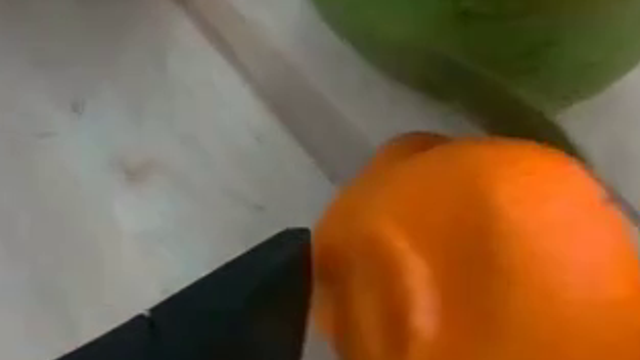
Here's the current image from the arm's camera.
Operator: Depth reading at the spot at pixel (225,1)? Use centimeters. Just the number.
Robot: 16.6
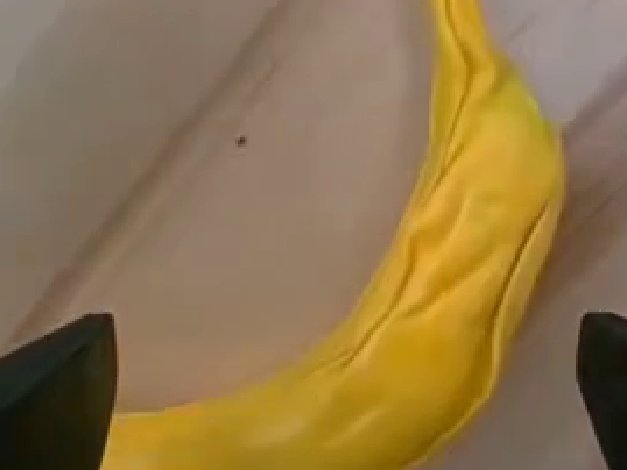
Operator: Depth reading at the spot at pixel (124,245)? Use centimeters. Just the number.
Robot: 14.2
